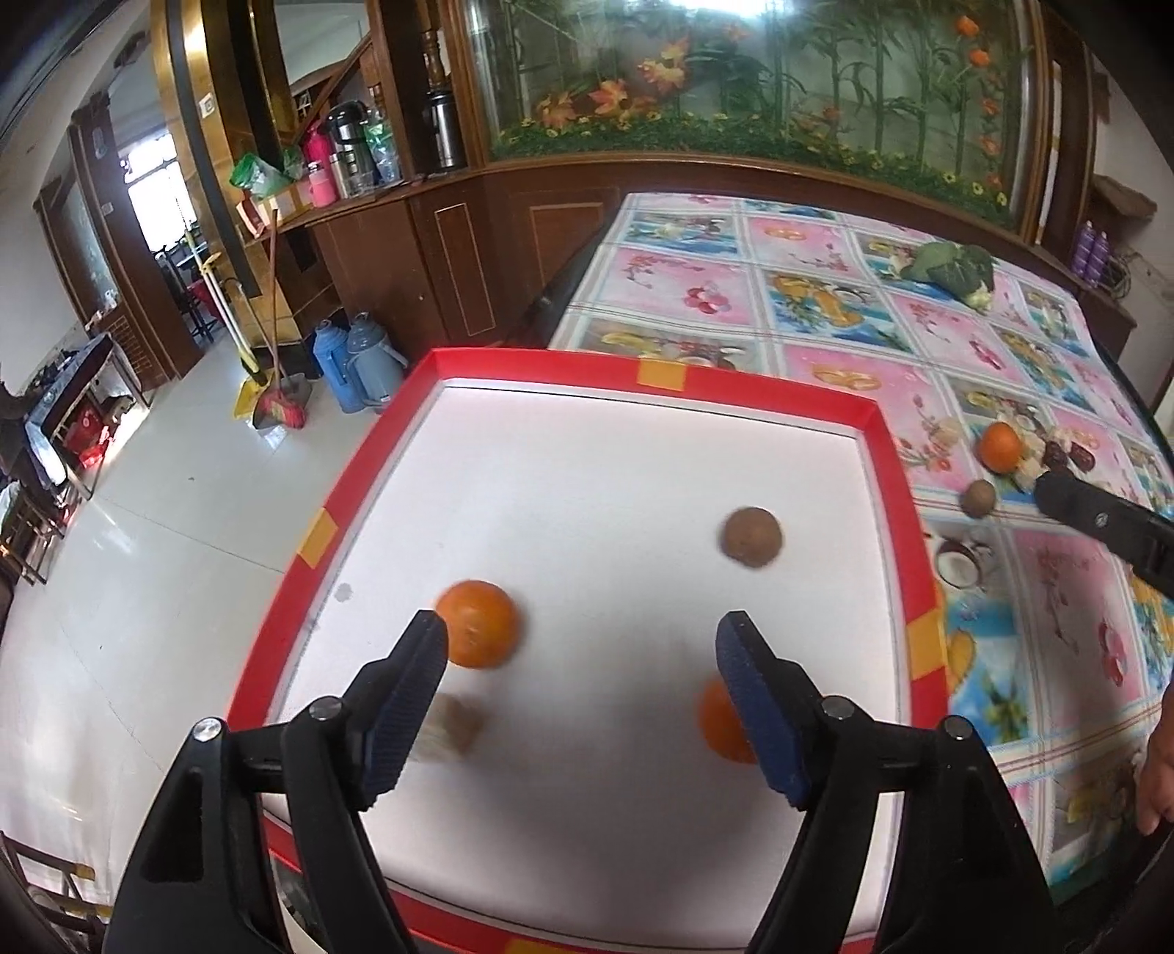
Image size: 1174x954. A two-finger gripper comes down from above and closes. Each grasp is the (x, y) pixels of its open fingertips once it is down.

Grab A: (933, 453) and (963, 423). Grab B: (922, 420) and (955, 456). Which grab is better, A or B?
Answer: B

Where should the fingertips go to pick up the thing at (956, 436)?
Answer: [[930, 414], [966, 454]]

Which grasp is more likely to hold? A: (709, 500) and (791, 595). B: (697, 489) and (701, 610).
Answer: A

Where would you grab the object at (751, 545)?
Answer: [[698, 525], [795, 571]]

